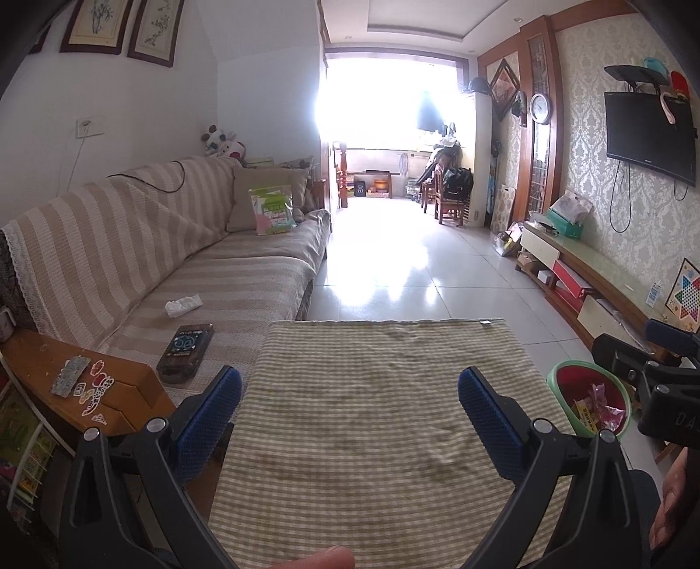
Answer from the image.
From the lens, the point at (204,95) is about 52.8 inches away.
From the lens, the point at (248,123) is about 64.9 inches away.
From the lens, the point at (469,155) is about 105.3 inches away.
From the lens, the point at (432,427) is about 13.7 inches away.
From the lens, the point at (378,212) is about 134.7 inches away.
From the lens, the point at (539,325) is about 49.9 inches away.
